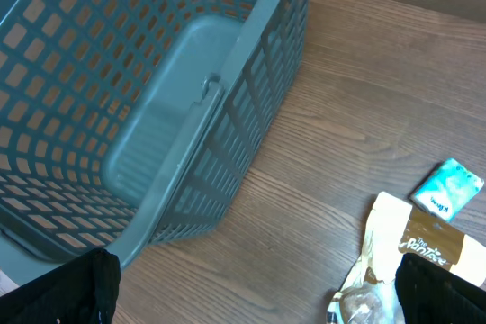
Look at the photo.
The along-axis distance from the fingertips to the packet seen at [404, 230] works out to 21.4 cm.
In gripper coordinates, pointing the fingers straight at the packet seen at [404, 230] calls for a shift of 18.4 cm to the right and 16.0 cm down.
